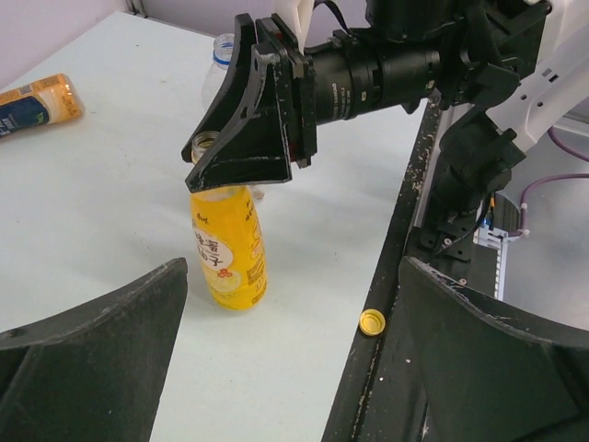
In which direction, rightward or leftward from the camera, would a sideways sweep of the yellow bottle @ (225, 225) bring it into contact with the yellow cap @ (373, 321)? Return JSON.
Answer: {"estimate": "rightward"}
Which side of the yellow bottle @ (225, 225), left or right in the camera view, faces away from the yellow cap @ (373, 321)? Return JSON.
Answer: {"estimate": "left"}
